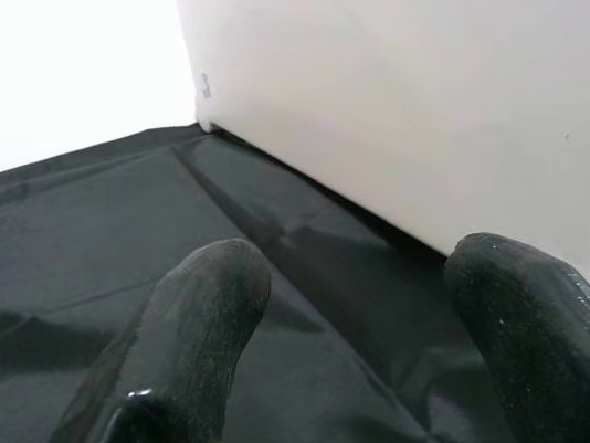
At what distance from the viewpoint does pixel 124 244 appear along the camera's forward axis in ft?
1.13

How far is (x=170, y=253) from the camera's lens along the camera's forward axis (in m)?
0.32

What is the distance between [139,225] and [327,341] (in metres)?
0.21

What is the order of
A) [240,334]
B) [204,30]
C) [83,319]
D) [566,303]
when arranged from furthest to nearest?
[204,30] > [83,319] > [240,334] > [566,303]

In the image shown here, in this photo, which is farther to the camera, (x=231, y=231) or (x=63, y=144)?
(x=63, y=144)

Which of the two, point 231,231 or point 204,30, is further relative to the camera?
point 204,30

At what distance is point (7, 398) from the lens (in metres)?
0.22

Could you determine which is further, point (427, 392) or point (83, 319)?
point (83, 319)

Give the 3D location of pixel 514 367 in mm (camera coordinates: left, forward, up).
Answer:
(-37, 73, -25)

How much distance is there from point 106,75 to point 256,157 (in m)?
0.20

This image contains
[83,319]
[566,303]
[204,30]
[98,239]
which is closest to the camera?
[566,303]

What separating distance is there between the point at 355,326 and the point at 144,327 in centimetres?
18.3

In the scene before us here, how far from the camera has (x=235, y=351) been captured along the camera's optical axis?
8.2 centimetres

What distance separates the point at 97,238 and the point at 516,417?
34.4 cm

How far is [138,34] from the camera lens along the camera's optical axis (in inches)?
19.89

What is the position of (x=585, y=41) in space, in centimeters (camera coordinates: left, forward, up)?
(-10.4, 15.5, 6.4)

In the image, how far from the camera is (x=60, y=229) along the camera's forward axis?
15.01 inches

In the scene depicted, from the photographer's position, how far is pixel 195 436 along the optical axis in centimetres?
6.3

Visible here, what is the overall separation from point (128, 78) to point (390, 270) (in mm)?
394

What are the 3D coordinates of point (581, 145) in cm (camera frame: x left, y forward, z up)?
(-11.0, 16.6, 2.9)

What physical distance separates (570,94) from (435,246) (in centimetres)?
11.9

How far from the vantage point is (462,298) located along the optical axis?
0.09 m

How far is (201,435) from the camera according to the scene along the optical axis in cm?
6.5
